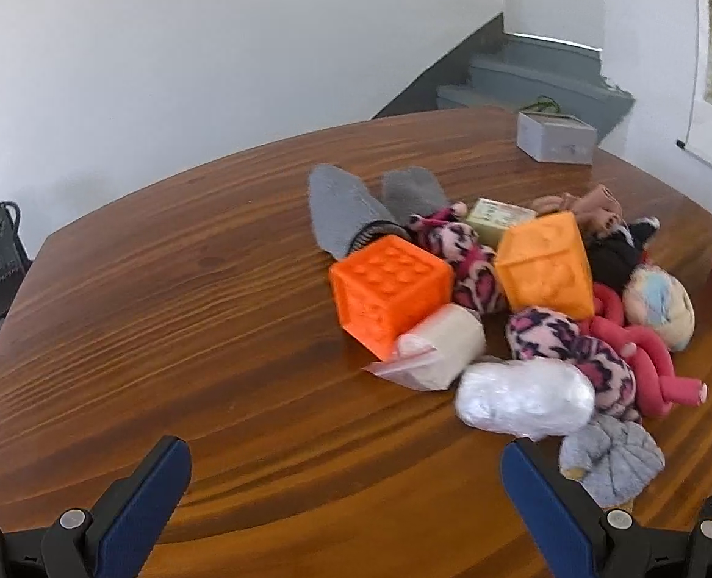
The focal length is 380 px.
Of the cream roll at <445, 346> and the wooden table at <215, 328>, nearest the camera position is the cream roll.
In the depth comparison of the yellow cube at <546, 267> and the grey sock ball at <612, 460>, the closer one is the grey sock ball.
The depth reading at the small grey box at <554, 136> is 446mm.
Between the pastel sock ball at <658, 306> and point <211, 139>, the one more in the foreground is the pastel sock ball at <658, 306>.
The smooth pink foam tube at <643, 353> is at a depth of 177mm.
